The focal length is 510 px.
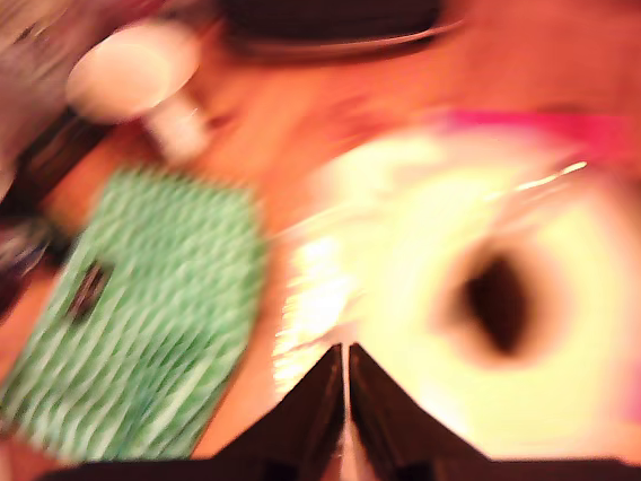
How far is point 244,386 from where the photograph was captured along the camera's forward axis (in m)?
0.38

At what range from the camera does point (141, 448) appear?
31.6 cm

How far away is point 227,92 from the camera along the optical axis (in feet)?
1.62

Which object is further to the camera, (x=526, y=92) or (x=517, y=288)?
(x=526, y=92)

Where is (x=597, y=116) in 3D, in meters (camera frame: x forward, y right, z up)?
(0.460, 0.249, 0.111)

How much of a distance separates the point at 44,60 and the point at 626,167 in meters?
0.48

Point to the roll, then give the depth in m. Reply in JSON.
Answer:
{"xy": [451, 312], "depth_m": 0.394}

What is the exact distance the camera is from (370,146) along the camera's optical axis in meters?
0.46

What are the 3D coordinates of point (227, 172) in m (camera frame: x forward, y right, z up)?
(0.457, -0.083, 0.061)

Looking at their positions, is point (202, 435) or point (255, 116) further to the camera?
point (255, 116)

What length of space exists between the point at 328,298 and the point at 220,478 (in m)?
0.35

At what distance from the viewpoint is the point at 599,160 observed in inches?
17.39

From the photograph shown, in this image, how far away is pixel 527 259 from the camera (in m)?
0.41

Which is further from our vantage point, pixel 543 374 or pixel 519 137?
pixel 519 137

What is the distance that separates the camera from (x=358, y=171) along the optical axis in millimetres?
450

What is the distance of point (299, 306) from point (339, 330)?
0.120 ft

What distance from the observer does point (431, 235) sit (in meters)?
0.42

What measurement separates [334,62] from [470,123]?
144 mm
